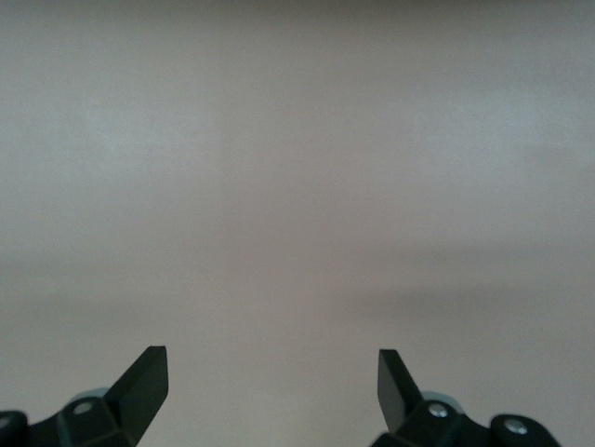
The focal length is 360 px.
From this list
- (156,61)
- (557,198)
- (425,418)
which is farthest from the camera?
(557,198)

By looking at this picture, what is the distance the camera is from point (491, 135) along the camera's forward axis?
553 millimetres

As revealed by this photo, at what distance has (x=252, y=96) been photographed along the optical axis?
534 mm

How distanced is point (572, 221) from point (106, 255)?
745 mm

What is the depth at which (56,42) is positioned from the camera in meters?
0.516

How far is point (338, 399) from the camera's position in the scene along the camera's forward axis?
0.608 meters

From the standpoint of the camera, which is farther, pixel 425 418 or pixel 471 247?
pixel 471 247

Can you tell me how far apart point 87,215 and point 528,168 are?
69.1cm

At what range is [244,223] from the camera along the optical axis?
56.0 centimetres

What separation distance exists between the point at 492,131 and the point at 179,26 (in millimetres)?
494

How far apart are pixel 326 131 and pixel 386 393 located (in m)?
0.458

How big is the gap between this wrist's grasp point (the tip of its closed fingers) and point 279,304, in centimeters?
42.3

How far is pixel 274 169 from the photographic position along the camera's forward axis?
21.64 inches

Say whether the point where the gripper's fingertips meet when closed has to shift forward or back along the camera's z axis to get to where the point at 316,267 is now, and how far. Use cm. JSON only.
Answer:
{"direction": "forward", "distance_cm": 41.1}

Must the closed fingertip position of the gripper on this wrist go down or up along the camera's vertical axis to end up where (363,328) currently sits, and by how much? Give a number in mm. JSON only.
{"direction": "down", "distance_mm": 110}

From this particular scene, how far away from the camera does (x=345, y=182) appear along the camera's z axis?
0.557m

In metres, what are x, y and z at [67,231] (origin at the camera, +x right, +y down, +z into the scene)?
(-0.361, 0.010, 0.554)

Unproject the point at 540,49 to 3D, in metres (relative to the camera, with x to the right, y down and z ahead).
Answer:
(0.363, -0.264, 0.537)

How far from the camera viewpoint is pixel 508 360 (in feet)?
1.990

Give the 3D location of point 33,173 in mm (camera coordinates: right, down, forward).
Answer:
(-404, -78, 540)

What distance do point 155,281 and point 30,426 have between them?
1.610 ft

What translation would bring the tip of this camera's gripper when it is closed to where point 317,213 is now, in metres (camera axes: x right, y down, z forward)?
(0.038, -0.077, 0.398)

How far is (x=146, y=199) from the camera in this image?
55.0 cm

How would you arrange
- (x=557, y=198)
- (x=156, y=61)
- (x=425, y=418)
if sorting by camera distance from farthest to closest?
(x=557, y=198) > (x=156, y=61) > (x=425, y=418)

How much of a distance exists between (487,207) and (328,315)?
30.7 cm

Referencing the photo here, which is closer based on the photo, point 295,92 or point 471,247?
point 295,92
